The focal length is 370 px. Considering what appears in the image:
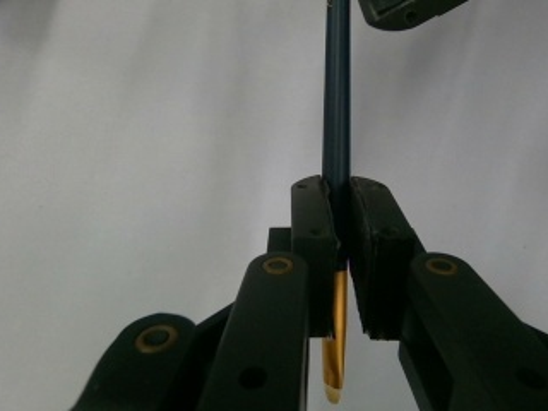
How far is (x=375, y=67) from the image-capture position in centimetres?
16.4

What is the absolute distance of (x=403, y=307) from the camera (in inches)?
2.97

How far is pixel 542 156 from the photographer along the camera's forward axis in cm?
16.2

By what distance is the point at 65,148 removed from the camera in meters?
0.17

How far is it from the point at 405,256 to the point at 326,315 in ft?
0.07

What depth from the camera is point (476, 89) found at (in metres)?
0.16

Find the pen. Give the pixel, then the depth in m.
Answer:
(334, 120), 0.089 m

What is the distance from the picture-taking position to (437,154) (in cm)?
16.3

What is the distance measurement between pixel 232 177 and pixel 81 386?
0.11 metres

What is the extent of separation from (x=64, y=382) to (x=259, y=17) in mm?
179

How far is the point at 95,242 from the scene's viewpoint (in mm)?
165

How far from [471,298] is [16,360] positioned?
18.3cm

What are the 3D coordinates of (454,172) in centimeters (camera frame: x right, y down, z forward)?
(8.2, -1.5, 16.3)

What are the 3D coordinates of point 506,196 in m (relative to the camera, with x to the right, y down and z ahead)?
(0.106, -0.004, 0.163)

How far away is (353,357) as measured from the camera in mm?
162
